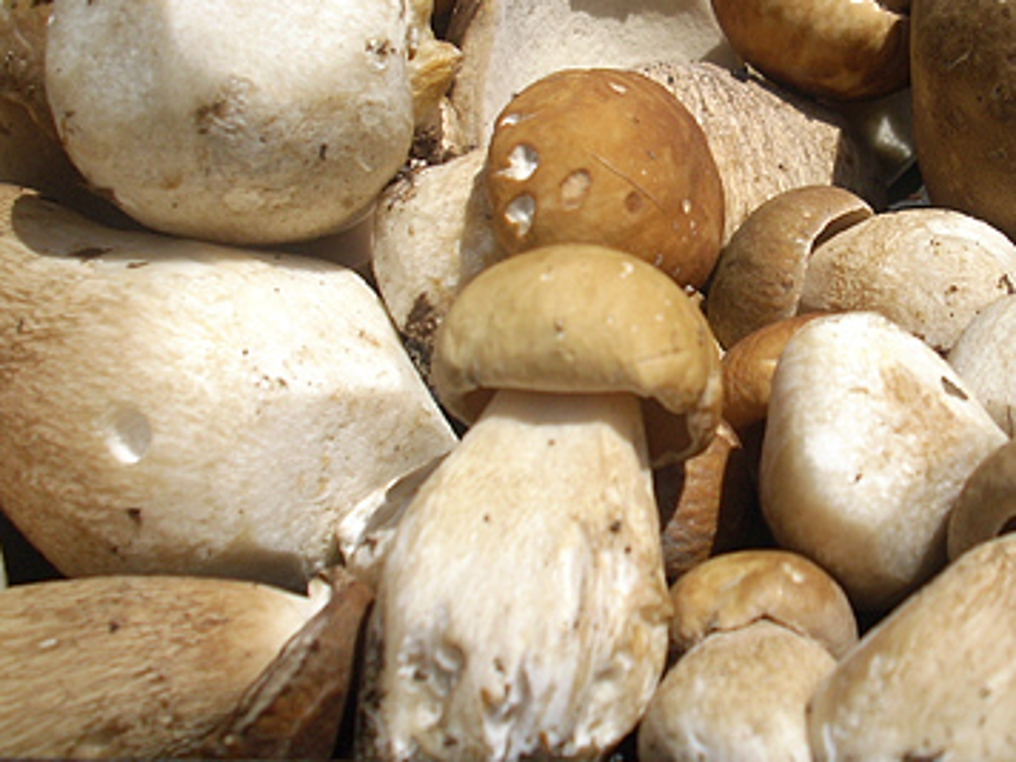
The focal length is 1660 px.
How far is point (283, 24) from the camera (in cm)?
33.6
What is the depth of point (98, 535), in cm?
32.8
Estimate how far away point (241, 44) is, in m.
0.330
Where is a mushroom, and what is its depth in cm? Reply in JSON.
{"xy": [540, 515], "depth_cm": 30.5}
